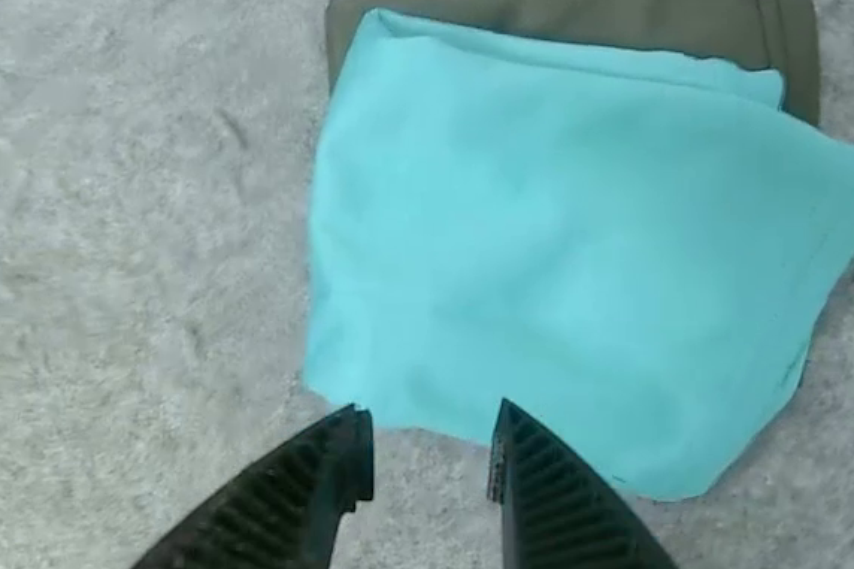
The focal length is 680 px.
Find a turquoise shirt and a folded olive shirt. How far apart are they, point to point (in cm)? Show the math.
Turquoise shirt: pixel (586, 241), depth ≈ 22.8 cm
Folded olive shirt: pixel (571, 17), depth ≈ 23.8 cm
Gap across the image ≈ 8.0 cm
Depth gap = 23.8 − 22.8 = 1.0 cm
Distance = √(gap across the image² + depth gap²) = √(8.0² + 1.0²) = 8.1 cm
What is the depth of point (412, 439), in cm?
27.4
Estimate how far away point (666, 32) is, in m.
0.235
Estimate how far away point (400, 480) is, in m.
0.276
